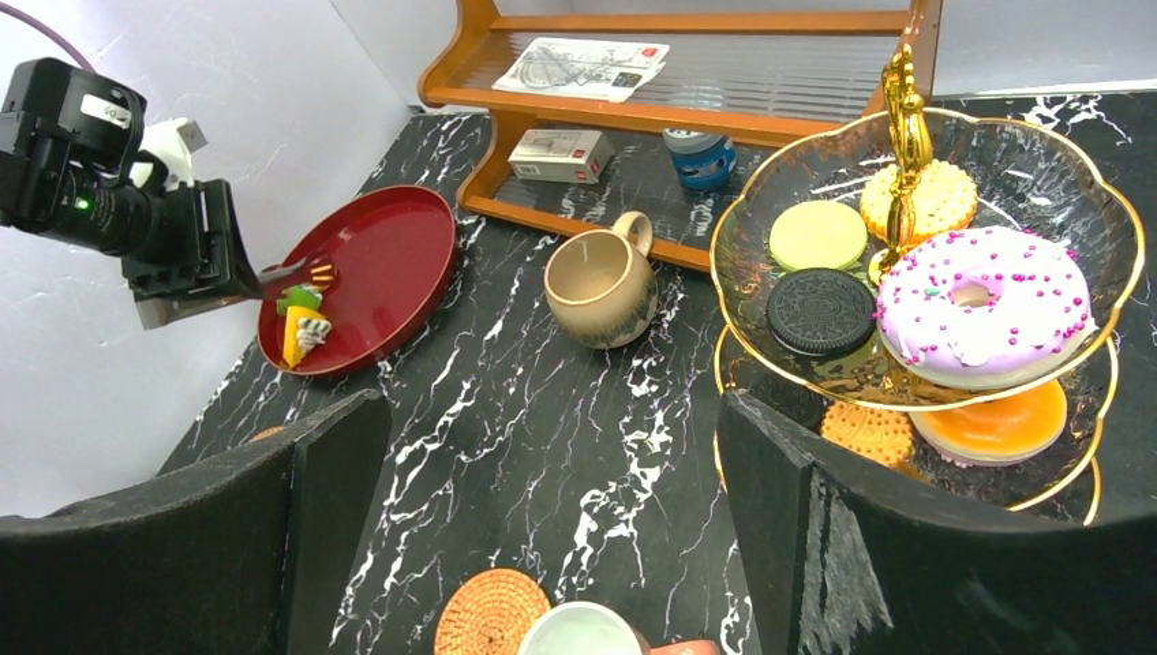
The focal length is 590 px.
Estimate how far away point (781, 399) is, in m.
0.35
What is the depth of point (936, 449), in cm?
30.5
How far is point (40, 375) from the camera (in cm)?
66.2
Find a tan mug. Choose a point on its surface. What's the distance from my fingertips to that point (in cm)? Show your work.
Where the fingertips would meet: at (548, 404), depth ~ 14.9 cm
Tan mug: at (613, 265), depth ~ 55.1 cm
Ahead = object depth - fingertip depth = 55.1 - 14.9 = 40.2 cm
Right of the fingertips ~ 3.9 cm
Down from the fingertips ~ -8.1 cm
Straight-line distance = sqrt(ahead**2 + right**2 + down**2) = sqrt(40.2**2 + 3.9**2 + (-8.1)**2) = 41.2 cm
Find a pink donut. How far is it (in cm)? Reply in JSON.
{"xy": [981, 303], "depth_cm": 22.6}
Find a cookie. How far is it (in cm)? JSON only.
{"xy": [822, 303], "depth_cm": 25.8}
